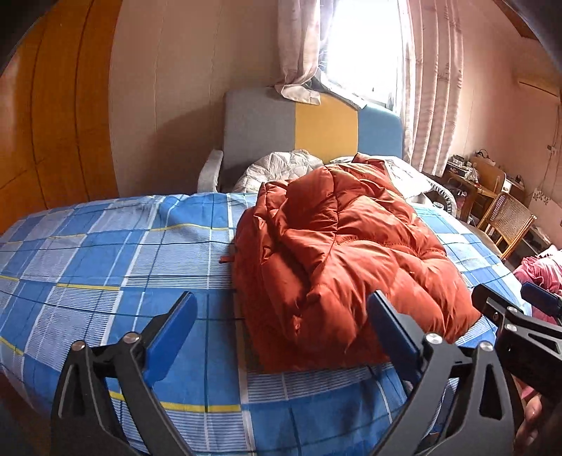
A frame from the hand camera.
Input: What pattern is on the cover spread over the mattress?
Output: It has a plaid pattern of crossing lines and checks.
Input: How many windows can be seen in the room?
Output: There is one window in view.
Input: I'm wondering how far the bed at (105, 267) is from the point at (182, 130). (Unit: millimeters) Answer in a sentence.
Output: distance from the point at (182, 130) to the bed at (105, 267) is roughly 1245 millimetres
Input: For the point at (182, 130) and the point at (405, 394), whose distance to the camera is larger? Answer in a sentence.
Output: Between the point at (182, 130) and the point at (405, 394), the greater distance from the camera belongs to the point at (182, 130).
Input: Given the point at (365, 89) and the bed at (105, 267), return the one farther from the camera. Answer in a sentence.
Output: Looking at the point at (365, 89) and the bed at (105, 267), the one further back is the point at (365, 89).
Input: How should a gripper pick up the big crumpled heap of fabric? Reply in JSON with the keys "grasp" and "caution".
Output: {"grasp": "Pinch a raised fold near the top and lift slowly", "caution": "It is soft and bulky, so keep loose folds from snagging on the gripper or the bedding"}
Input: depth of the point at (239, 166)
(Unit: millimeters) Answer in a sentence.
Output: From where the picture was taken, the point at (239, 166) is about 1067 millimetres away.
